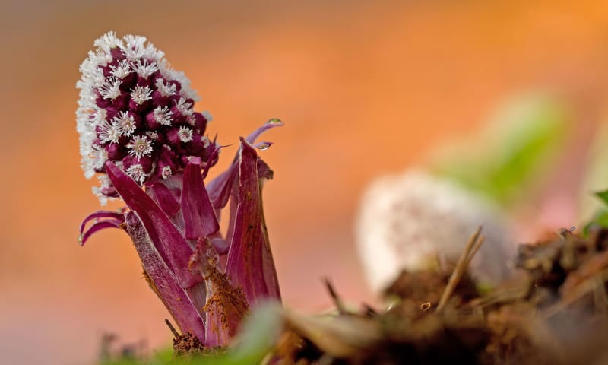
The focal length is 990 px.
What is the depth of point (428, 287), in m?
0.32
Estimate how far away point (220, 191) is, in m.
0.27
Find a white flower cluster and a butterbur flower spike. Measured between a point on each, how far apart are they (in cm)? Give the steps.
White flower cluster: pixel (135, 111), depth ≈ 25.8 cm
Butterbur flower spike: pixel (175, 188), depth ≈ 26.5 cm
Difference across the image ≈ 2.2 cm
Depth difference = 26.5 − 25.8 = 0.7 cm
Straight-line distance = √(difference across the image² + depth difference²) = √(2.2² + 0.7²) = 2.3 cm
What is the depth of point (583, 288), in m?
0.21
